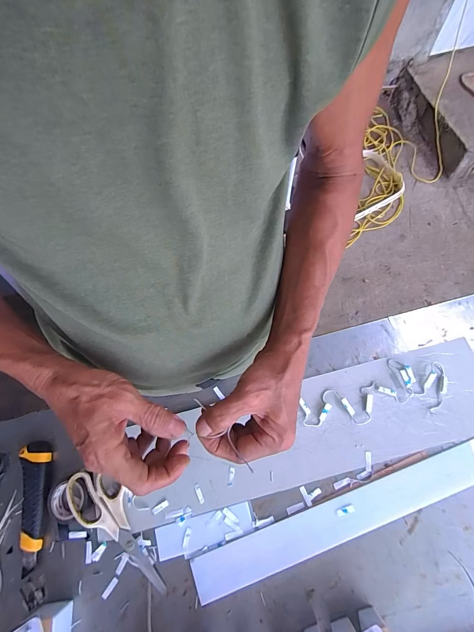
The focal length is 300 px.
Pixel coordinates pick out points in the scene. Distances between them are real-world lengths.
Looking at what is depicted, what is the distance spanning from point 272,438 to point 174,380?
0.121 meters

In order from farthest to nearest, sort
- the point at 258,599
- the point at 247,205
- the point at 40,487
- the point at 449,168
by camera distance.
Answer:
the point at 449,168, the point at 40,487, the point at 258,599, the point at 247,205

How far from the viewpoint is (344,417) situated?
446 millimetres

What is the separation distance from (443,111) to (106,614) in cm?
209.3

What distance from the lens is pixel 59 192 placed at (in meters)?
0.174

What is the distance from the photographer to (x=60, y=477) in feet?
1.438

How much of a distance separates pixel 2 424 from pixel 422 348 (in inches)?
26.88

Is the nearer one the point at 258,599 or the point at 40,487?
the point at 258,599

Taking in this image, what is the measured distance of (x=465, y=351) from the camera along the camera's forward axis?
1.561 feet

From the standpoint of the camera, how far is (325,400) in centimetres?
45.5

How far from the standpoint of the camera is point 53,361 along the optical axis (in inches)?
10.55

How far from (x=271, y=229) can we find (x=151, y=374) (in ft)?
0.604

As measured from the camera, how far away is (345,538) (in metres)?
0.393

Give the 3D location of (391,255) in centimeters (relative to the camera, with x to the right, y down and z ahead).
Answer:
(72.1, -28.0, 139.2)

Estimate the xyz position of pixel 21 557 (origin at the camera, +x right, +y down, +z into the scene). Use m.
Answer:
(-0.291, 0.327, 0.404)

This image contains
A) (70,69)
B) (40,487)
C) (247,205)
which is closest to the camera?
(70,69)

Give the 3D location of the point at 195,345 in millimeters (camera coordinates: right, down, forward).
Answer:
(-40, 29, 290)

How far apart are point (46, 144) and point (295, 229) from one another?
0.245 metres

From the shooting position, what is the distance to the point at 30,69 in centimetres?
12.8

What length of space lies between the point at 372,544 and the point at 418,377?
24.1 cm

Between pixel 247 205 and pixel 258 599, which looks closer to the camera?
pixel 247 205

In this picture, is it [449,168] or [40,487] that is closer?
[40,487]

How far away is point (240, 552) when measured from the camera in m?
0.399
